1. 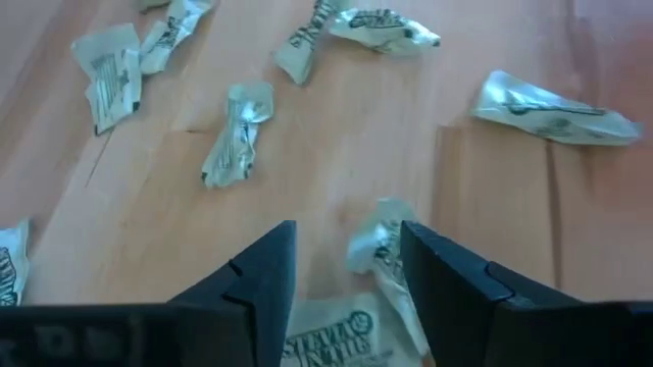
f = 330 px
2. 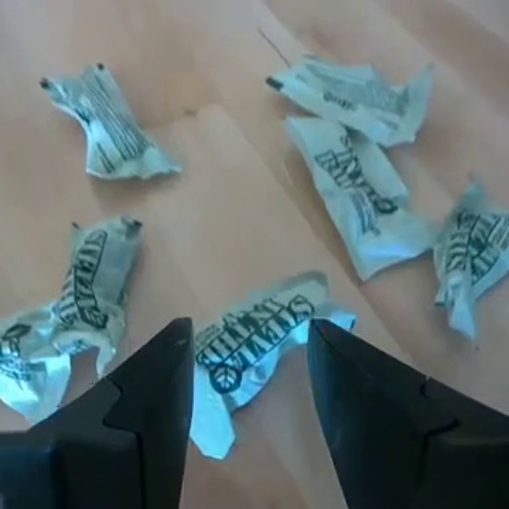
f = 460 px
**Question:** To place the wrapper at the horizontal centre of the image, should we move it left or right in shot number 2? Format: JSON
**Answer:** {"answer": "left"}

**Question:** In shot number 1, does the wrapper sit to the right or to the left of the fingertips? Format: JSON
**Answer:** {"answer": "left"}

